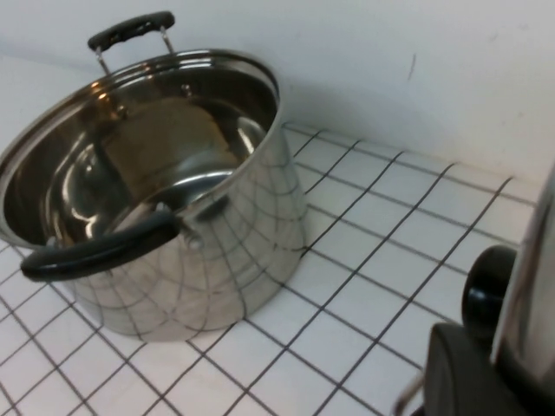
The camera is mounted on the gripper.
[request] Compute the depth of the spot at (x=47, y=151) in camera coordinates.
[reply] 44.8 cm
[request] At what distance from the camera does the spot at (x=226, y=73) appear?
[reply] 45.6 cm
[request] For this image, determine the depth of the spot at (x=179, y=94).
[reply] 48.6 cm
